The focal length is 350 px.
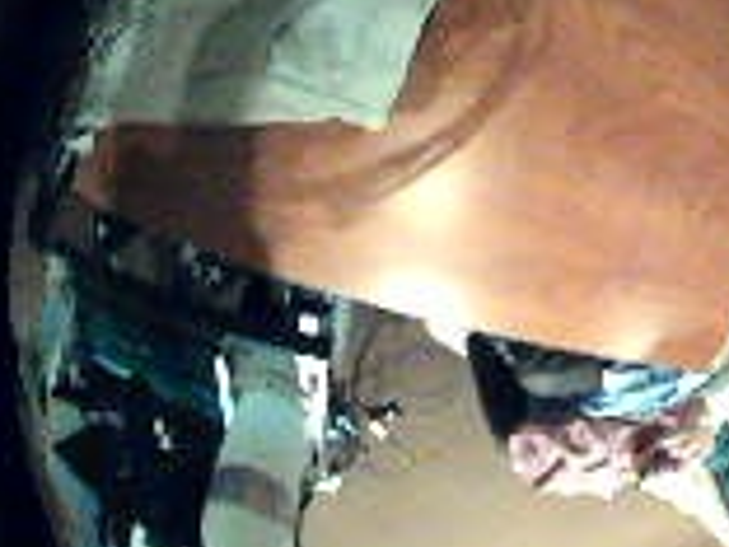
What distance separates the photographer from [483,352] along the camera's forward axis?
880 millimetres

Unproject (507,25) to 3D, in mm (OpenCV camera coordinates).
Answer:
(73, -180, 223)

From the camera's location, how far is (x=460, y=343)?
39.88 inches

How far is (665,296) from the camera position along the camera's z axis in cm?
27.0

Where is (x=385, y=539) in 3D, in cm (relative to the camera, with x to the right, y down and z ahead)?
(-9.5, 137.9, 180.8)

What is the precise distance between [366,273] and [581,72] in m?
0.234

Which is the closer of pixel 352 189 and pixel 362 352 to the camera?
pixel 352 189

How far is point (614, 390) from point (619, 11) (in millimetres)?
561

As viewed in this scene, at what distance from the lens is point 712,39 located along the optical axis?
16.7 centimetres

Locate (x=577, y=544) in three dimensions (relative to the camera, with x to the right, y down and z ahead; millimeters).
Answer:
(1102, 1897, 1777)

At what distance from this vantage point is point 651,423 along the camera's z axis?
45.2cm

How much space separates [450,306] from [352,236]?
10.1cm

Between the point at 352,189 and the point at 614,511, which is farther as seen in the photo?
the point at 614,511

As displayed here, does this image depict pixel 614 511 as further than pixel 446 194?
Yes

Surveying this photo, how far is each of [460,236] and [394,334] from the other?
3.187ft

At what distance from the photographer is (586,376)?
506mm

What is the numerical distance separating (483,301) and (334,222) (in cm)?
14.1

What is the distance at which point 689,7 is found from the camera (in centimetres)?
16.6

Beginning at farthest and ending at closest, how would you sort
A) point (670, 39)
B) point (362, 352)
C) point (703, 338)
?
point (362, 352) → point (703, 338) → point (670, 39)

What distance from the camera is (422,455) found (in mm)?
1474

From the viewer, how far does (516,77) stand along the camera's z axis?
23.5 centimetres

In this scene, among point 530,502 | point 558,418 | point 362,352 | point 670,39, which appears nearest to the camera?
point 670,39

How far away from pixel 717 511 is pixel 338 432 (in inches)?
38.40
